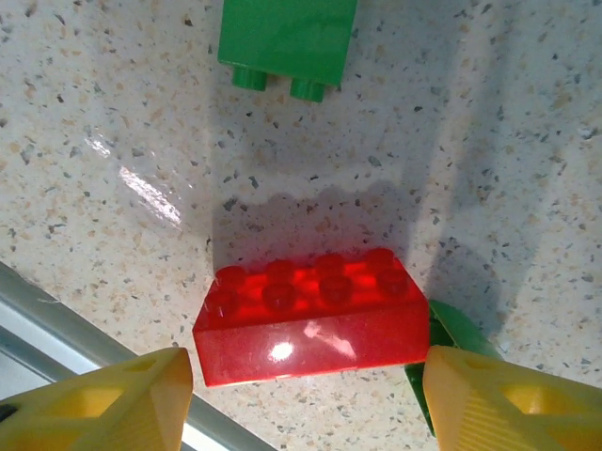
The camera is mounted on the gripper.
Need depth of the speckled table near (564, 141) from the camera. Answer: 11.5 centimetres
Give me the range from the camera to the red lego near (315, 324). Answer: 9.8 centimetres
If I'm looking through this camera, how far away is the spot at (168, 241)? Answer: 12.2 centimetres
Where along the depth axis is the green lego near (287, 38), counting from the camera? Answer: 9.0 centimetres
